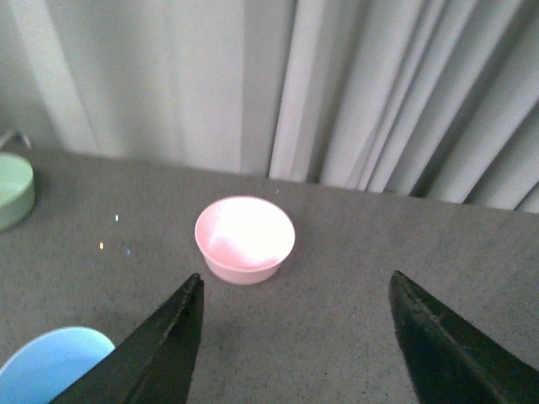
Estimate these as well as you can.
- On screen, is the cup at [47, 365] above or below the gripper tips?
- Below.
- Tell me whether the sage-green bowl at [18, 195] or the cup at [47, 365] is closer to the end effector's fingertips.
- The cup.
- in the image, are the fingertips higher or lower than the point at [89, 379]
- Higher.
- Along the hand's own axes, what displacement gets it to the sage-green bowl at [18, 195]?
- 317 mm left, 123 mm down and 281 mm forward.
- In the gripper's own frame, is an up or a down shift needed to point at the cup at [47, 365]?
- Down.
